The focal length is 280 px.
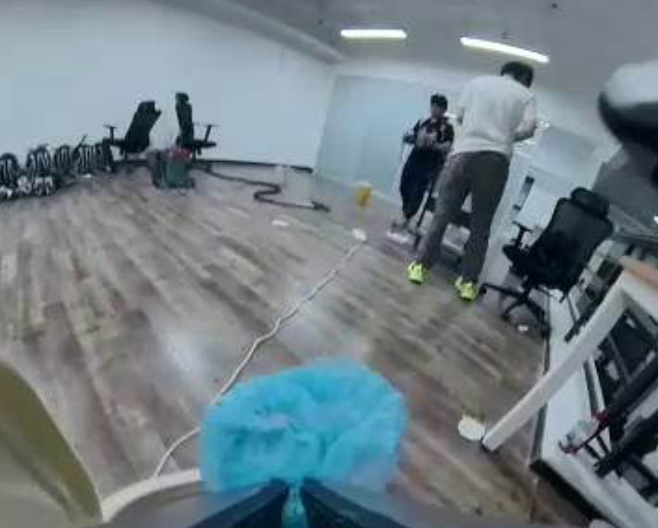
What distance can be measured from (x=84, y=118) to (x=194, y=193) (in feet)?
8.182

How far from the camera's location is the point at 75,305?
35.78 inches

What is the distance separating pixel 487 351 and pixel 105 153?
5.005 m

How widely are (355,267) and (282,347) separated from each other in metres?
1.079

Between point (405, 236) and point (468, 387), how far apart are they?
2335mm

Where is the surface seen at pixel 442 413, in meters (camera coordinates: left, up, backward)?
(-0.452, -0.540, -0.945)

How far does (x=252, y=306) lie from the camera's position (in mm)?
1231

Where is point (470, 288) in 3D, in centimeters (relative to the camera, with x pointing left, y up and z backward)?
(-107.9, -14.6, -208.9)

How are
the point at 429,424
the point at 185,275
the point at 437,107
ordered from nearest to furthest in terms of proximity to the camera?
the point at 429,424
the point at 185,275
the point at 437,107

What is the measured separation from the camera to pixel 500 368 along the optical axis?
1368 mm

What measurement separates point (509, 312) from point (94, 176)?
4.954 metres

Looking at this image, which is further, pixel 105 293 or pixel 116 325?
pixel 105 293

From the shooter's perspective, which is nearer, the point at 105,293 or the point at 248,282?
the point at 105,293

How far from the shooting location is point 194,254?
5.142ft

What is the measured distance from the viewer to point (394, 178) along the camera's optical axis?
584.6 centimetres

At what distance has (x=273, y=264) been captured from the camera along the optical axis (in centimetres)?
170.1

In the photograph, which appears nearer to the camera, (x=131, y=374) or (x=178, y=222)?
(x=131, y=374)

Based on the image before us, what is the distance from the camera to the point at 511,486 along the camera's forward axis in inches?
27.66

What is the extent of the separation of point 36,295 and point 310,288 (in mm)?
1380

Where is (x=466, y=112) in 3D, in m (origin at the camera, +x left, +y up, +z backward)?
(-0.969, 1.094, -1.923)

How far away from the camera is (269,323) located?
1151 millimetres

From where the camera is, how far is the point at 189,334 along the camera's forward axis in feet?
3.124

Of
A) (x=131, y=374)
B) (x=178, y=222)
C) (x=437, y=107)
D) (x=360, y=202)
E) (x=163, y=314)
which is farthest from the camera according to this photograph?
(x=360, y=202)
